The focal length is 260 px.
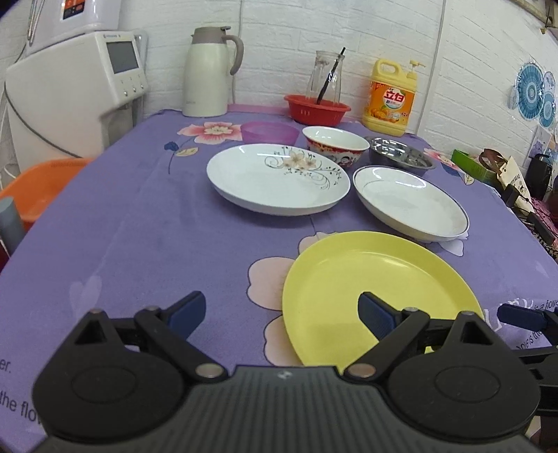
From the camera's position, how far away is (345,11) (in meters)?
0.56

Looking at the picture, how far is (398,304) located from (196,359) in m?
0.19

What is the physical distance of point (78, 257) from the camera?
19.0 cm

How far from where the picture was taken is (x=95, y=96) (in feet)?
1.42

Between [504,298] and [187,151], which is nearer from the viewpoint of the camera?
[504,298]

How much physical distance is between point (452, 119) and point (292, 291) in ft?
3.33

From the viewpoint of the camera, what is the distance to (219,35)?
0.51 meters

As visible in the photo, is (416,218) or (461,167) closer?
(416,218)

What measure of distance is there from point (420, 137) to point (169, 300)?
0.98 metres

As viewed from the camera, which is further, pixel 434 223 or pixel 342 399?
pixel 434 223

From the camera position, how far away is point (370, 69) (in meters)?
0.69

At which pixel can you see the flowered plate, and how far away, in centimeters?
(279,181), 34.4 centimeters

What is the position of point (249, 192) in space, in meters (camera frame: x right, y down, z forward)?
(-0.047, -0.049, 0.314)

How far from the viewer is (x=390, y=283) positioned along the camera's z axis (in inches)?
8.81

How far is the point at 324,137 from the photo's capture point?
0.44 m

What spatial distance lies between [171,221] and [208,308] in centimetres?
11.6

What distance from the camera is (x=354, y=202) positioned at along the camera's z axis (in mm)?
336

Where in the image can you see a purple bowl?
[269, 131]

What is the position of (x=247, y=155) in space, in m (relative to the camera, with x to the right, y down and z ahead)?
(-0.057, -0.110, 0.362)
